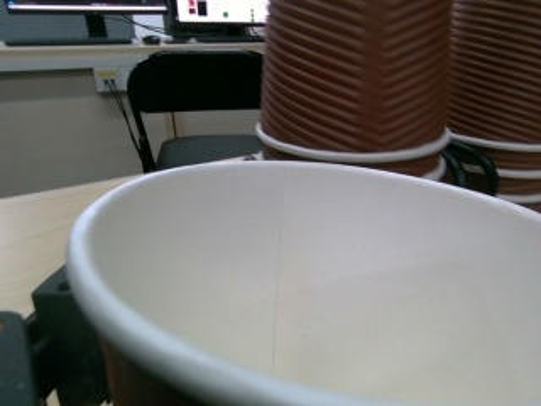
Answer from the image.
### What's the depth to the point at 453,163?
Approx. 17.4 cm.

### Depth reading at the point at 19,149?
Approx. 135.8 cm.

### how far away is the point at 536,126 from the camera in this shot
Approx. 17.7 cm.

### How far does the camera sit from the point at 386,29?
Approx. 12.3 cm.

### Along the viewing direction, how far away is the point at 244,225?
Approx. 9.9 cm.

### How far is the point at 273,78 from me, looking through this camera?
Approx. 14.8 cm.

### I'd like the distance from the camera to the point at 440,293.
Approx. 8.9 cm.

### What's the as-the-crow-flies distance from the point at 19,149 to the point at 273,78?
Approx. 151.3 cm.

